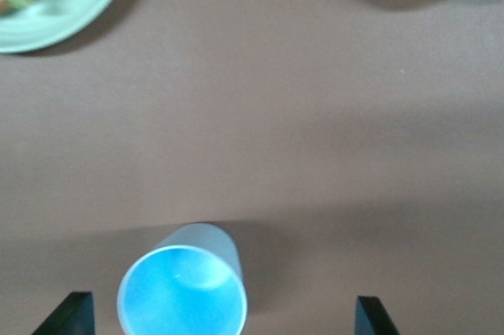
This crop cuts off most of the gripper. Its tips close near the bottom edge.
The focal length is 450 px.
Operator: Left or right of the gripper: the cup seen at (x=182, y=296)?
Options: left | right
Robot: left
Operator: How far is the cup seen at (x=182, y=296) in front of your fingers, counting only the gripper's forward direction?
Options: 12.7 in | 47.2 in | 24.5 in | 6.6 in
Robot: 6.6 in
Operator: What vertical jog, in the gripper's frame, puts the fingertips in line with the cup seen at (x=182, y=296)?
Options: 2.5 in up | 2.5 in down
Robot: 2.5 in down
